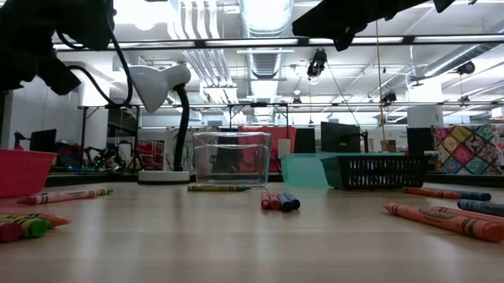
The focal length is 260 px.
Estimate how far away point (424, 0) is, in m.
0.357
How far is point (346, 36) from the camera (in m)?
0.436
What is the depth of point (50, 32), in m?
0.362
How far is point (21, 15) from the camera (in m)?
0.331
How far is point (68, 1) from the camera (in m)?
0.321
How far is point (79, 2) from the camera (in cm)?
31.8
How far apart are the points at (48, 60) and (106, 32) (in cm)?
8.9
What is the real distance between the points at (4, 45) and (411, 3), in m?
0.501
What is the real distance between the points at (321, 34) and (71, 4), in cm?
33.7
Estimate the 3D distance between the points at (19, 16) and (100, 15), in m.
0.097
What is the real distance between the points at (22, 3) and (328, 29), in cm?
41.7
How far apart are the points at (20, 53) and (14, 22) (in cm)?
8.1
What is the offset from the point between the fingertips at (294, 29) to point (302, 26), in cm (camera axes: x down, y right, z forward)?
0.2, 0.9, -1.5
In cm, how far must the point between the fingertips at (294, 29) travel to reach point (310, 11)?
3.3
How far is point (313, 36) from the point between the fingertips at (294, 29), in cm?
3.4
